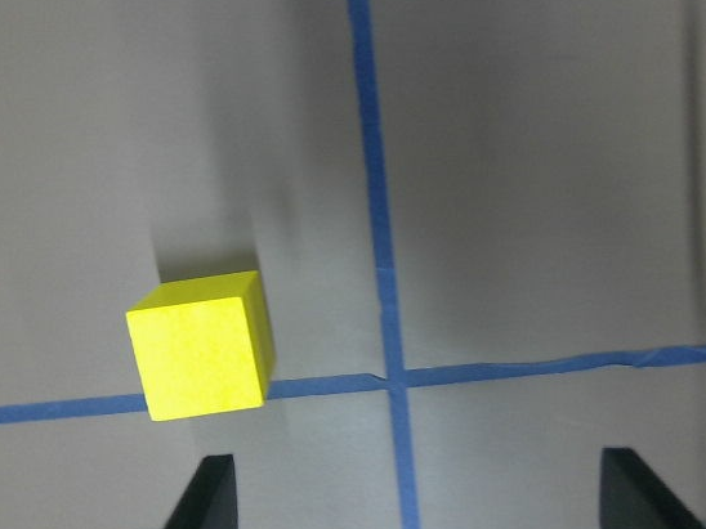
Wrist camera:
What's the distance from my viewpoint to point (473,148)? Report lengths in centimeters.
It's about 28.9 cm away.

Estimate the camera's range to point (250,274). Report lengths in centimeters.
Roughly 29.5 cm.

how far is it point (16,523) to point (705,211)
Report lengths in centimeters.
Around 40.2 cm.

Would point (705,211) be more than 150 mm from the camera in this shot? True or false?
True.

